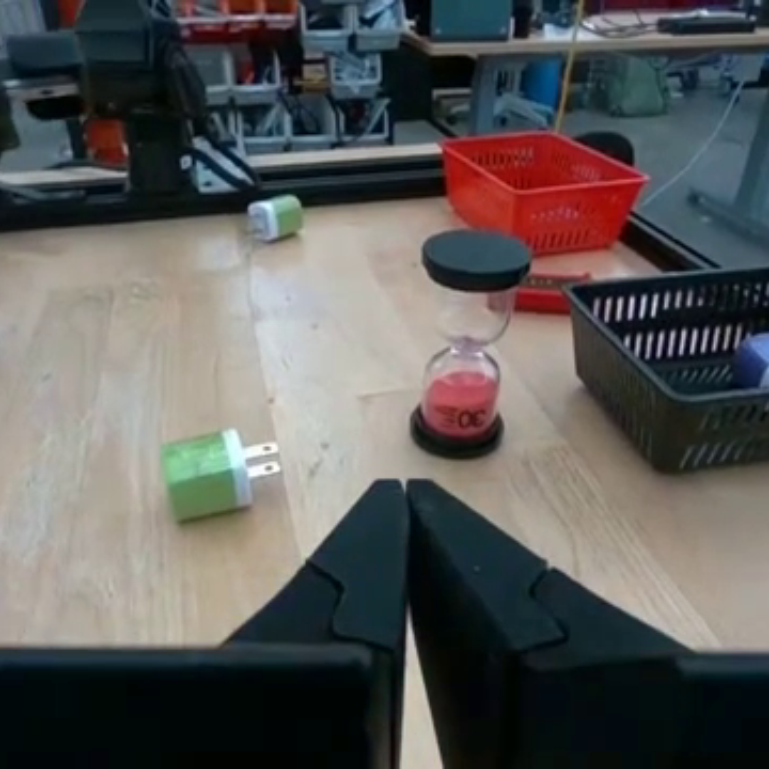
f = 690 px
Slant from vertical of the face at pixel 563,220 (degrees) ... 5 deg
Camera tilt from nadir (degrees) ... 56 deg
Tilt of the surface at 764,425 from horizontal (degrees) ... 84 deg
